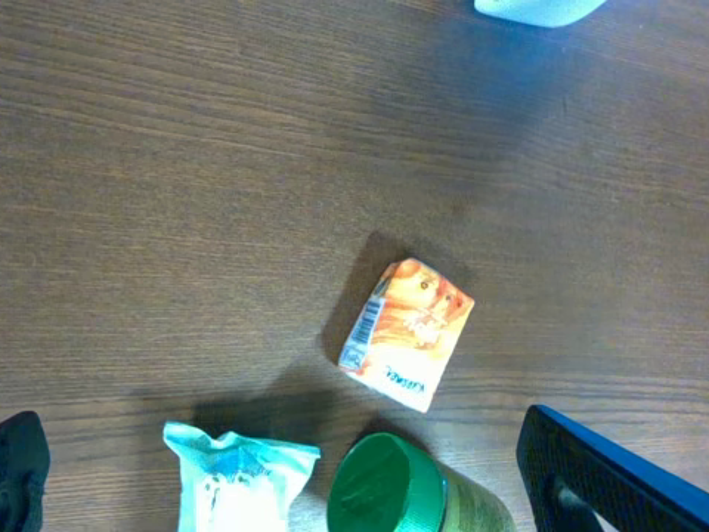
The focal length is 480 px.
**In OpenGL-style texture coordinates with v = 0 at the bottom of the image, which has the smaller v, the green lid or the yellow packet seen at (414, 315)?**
the green lid

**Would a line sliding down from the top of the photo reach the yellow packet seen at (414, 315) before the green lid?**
yes

